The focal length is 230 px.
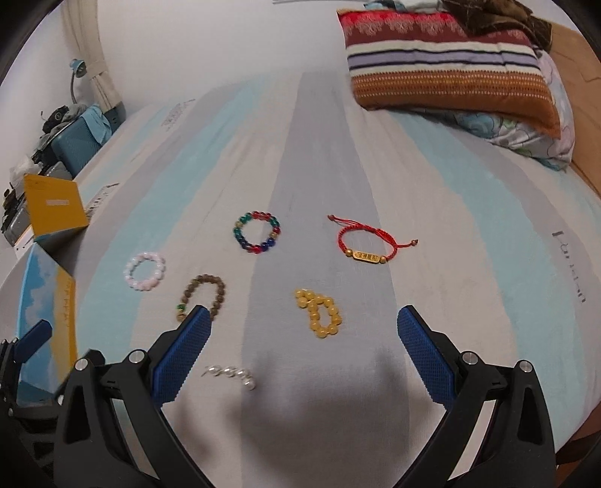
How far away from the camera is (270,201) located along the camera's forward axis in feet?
1.09

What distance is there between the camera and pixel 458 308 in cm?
19.8

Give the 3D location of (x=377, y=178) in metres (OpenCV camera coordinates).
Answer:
(0.114, -0.107, 0.351)

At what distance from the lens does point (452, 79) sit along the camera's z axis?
1.313 feet

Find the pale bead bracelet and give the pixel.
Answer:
[144, 270]

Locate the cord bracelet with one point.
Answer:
[366,244]

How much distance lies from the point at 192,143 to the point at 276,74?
1.990 ft

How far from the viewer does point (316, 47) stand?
0.75 meters

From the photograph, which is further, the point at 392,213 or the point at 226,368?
the point at 392,213

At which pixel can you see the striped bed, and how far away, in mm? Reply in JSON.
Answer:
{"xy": [319, 149], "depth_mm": 433}

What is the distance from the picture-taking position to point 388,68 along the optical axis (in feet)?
1.59

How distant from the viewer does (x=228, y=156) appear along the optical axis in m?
0.45

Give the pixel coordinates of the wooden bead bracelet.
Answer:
(204,296)

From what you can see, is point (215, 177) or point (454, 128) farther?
point (454, 128)

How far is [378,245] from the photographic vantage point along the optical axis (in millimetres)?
261

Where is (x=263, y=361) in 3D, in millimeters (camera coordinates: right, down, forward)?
(-39, 106, 189)

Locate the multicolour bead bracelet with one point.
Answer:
[257, 233]

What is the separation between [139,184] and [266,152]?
323 millimetres

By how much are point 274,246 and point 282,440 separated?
210mm

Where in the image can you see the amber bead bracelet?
(319, 313)

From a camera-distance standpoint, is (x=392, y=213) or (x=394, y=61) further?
(x=394, y=61)

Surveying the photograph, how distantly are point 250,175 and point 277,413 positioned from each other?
1.187 feet

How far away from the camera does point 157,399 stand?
0.05 meters
